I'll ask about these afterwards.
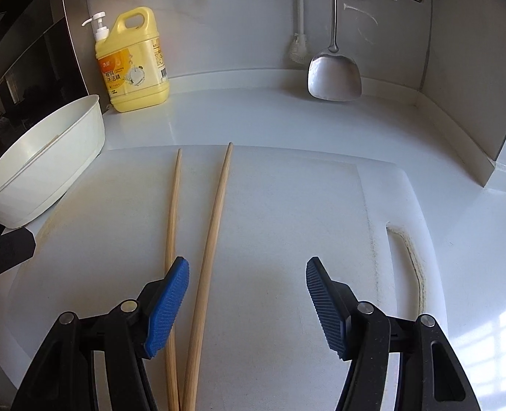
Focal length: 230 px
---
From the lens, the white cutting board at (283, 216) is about 17.1 cm away.
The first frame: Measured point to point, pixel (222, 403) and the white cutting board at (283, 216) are 13.4 cm apart.
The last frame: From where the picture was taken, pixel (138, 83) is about 35.9 cm away.
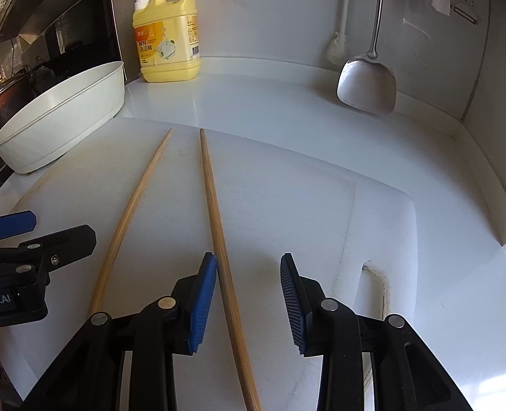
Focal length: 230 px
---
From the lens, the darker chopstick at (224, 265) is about 12.9 cm away.
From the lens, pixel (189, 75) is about 39.0 cm away.
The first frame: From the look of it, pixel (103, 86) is 42.3 cm from the camera.
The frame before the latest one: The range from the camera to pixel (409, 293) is 12.0 cm.
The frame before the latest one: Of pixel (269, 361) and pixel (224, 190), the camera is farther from pixel (224, 190).
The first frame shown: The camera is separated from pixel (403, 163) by 22.7 cm.
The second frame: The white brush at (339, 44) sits 29.5 cm from the camera.
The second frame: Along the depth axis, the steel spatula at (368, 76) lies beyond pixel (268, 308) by 15.1 cm.
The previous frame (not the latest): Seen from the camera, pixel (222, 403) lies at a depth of 8.6 cm.
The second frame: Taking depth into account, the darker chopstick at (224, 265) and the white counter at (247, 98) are 26.9 cm apart.
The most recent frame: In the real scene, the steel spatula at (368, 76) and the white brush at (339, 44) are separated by 9.4 cm, point to point.
